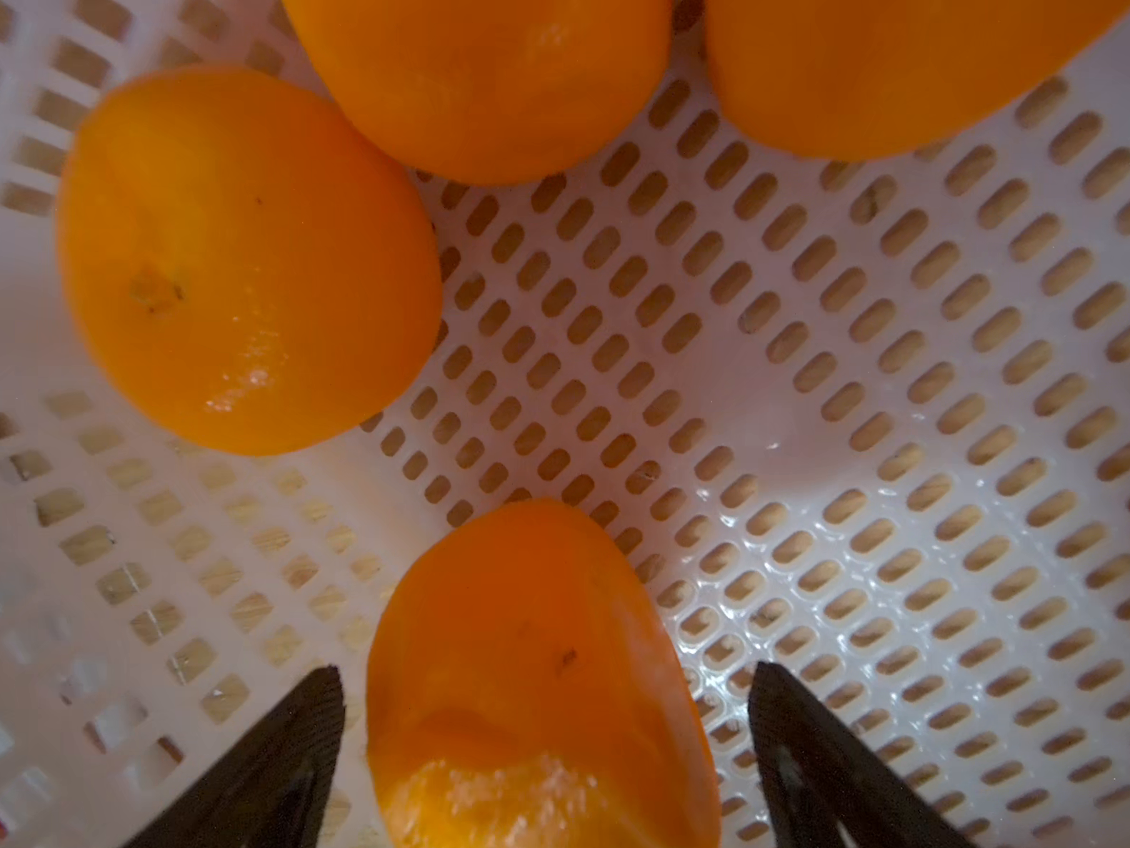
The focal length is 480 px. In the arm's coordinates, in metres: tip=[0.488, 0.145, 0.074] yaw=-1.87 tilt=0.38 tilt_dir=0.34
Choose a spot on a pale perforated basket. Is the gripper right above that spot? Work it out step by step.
Pale perforated basket: at (880, 391)
Spot straight below the gripper: (552, 692)
Offset right in the image ≈ 0.070 m
Offset up in the image ≈ 0.053 m
Image right, in the arm's axes = (cos(yaw), sin(yaw)) = (cos(-1.87), sin(-1.87)) = (-0.295, -0.956)
Image up, in the arm's axes = (-sin(yaw), cos(yaw)) = (0.956, -0.295)
Move = offset right · image right + offset up · image up = 0.070 · (-0.295, -0.956) + 0.053 · (0.956, -0.295) = (0.030, -0.083) m
Goal = tip + move = (0.488, 0.145) + (0.030, -0.083) = (0.518, 0.062) m
Distance to move = √(0.030² + (-0.083)²) = 0.088 m
Lined up (within 0.02 m)? 0.088 ≥ 0.02, so no
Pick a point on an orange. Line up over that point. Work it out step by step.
Orange: at (251, 269)
Spot straight below the gripper: (552, 692)
Offset right in the image ≈ -0.054 m
Offset up in the image ≈ 0.076 m
Image right, in the arm's axes = (cos(yaw), sin(yaw)) = (cos(-1.87), sin(-1.87)) = (-0.295, -0.956)
Image up, in the arm's axes = (-sin(yaw), cos(yaw)) = (0.956, -0.295)
Move = offset right · image right + offset up · image up = -0.054 · (-0.295, -0.956) + 0.076 · (0.956, -0.295) = (0.089, 0.029) m
Goal = tip + move = (0.488, 0.145) + (0.089, 0.029) = (0.577, 0.174) m
Distance to move = √(0.089² + 0.029²) = 0.094 m
Lined up already (within 0.02 m)? 0.094 ≥ 0.02, so no
